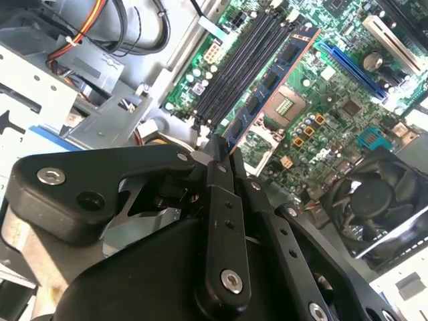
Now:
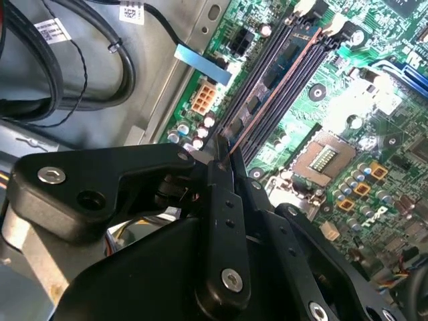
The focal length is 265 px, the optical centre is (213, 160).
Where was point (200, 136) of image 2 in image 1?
[207, 77]
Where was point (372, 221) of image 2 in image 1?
[316, 159]
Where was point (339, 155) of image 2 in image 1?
[295, 105]
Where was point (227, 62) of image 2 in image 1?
[229, 32]
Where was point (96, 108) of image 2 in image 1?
[142, 53]
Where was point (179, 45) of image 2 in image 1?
[202, 17]
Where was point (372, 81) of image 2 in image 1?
[316, 55]
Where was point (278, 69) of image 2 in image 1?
[259, 40]
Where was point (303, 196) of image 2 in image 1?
[269, 131]
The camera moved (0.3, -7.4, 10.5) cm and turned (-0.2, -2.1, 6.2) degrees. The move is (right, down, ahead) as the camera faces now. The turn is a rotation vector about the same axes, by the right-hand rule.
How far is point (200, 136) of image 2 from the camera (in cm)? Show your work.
Match in image 1: (207, 77)
Lens distortion: small
With the camera's turn undone = (207, 77) rotated by (0.2, 2.1, -6.2) degrees = (208, 77)
Disparity in y = 77 − 136 = -59 px
Pixels from centre = 77 − 160 = -83 px
Depth = (focal length × move down − pixels from centre × move ahead) ÷ disparity = (265 × (-7.4) − (-83) × 10.5) ÷ (-59) = (-1961 − (-871.5)) ÷ (-59) = -1089.5 ÷ (-59) = 18.5 cm
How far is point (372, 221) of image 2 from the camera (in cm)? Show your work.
Match in image 1: (316, 159)
Lens distortion: small
With the camera's turn undone = (316, 159) rotated by (0.2, 2.1, -6.2) degrees = (327, 146)
Disparity in y = 146 − 221 = -75 px
Pixels from centre = 146 − 160 = -14 px
Depth = (focal length × move down − pixels from centre × move ahead) ÷ disparity = (265 × (-7.4) − (-14) × 10.5) ÷ (-75) = (-1961 − (-147)) ÷ (-75) = -1814 ÷ (-75) = 24.2 cm
